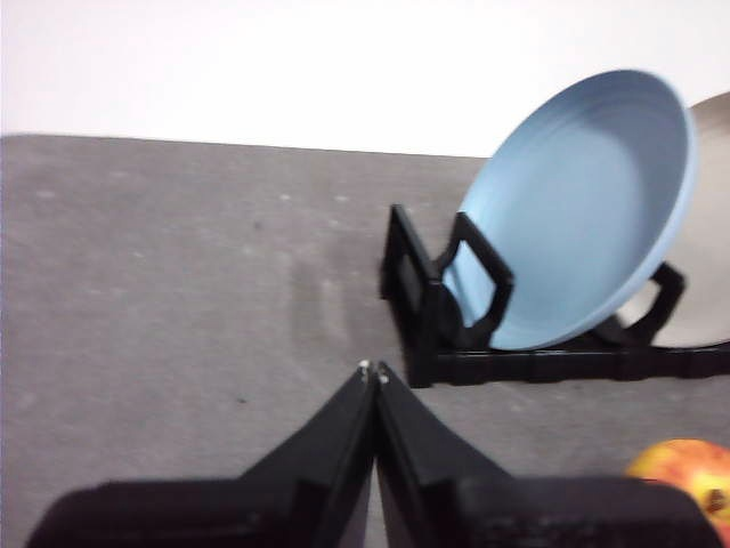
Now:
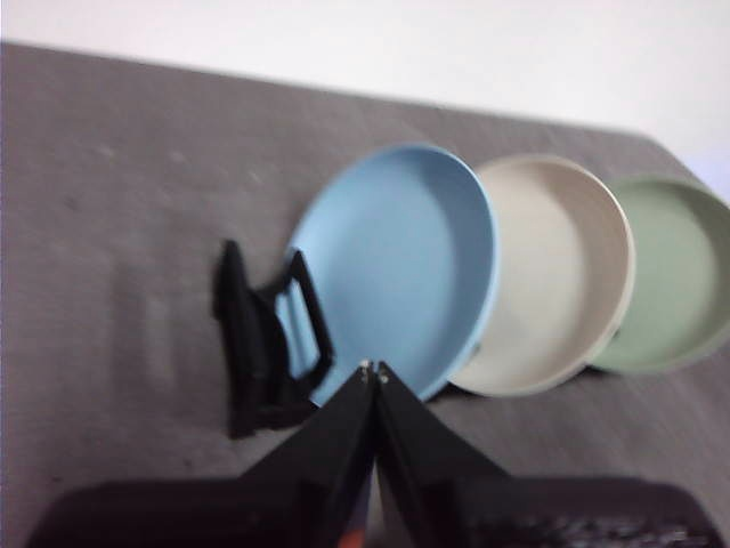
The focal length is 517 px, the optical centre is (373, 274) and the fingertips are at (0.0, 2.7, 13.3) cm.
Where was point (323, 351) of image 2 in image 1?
[500, 280]
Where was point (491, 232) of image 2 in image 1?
[685, 139]
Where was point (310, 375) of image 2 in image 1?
[487, 314]
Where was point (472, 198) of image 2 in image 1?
[663, 112]
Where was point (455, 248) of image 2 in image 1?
[640, 177]
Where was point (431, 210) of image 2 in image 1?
[612, 150]
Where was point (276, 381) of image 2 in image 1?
[449, 335]
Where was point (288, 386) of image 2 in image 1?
[464, 332]
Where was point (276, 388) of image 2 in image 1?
[450, 339]
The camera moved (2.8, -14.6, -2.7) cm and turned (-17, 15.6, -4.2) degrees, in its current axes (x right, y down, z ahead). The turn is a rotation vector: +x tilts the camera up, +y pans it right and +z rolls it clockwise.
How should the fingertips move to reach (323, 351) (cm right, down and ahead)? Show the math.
Match in image 1: (500, 280)
Lens distortion: small
Without the rotation = (500, 280) rotated by (17, -15.6, 4.2) degrees = (363, 128)
Shift in y = 128 - 351 = -223 px
Pixels from centre = 128 - 274 = -146 px
Depth = (focal length * move down - pixels from centre * move ahead) / shift = (517 * (-14.6) - (-146) * (-2.7)) / (-223) = (-7548.2 - 394.2) / (-223) = -7942.4 / (-223) = 35.6 cm
Right of the camera = (x - centre x) * depth / focal length = (323 - 373) * 35.6 / 517 = -3.4 cm
Down from the camera = (y - centre y) * depth / focal length = (351 - 274) * 35.6 / 517 = 5.3 cm
Offset = (right, down, depth) - fingertips = (-3.4, 5.3, 35.6) - (0.0, 2.7, 13.3) = (-3.4, 2.6, 22.3) cm
Between the fingers? no
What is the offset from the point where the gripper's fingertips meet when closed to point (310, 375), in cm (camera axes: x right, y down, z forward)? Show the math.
Match in image 1: (487, 314)
Lens distortion: small
Without the rotation = (487, 314) rotated by (17, -15.6, 4.2) degrees = (347, 162)
Shift in y = 162 - 375 = -213 px
Pixels from centre = 162 - 274 = -112 px
Depth = (focal length * move down - pixels from centre * move ahead) / shift = (517 * (-14.6) - (-112) * (-2.7)) / (-213) = (-7548.2 - 302.4) / (-213) = -7850.6 / (-213) = 36.9 cm
Right of the camera = (x - centre x) * depth / focal length = (310 - 373) * 36.9 / 517 = -4.5 cm
Down from the camera = (y - centre y) * depth / focal length = (375 - 274) * 36.9 / 517 = 7.2 cm
Offset = (right, down, depth) - fingertips = (-4.5, 7.2, 36.9) - (0.0, 2.7, 13.3) = (-4.5, 4.5, 23.6) cm
Between the fingers? no
